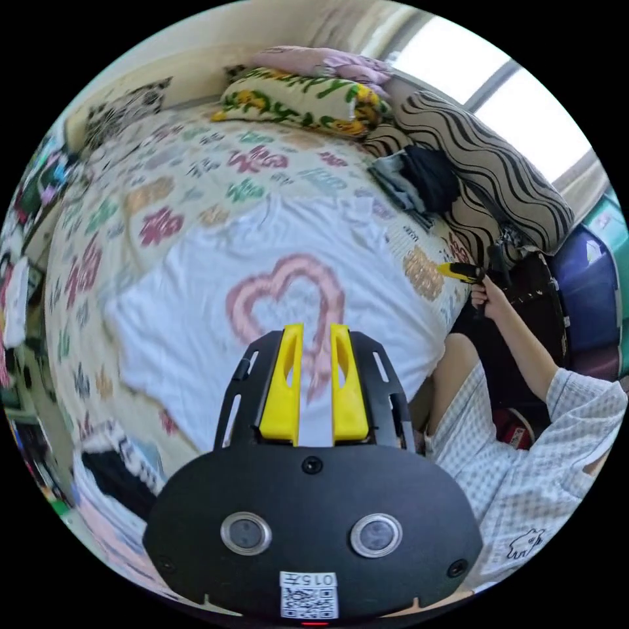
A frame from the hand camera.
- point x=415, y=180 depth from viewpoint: 0.571 m.
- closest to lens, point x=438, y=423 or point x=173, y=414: Point x=173, y=414.
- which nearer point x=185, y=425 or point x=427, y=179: Point x=185, y=425.
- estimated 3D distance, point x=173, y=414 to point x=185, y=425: 0.032 m.
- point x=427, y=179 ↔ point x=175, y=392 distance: 1.079 m.
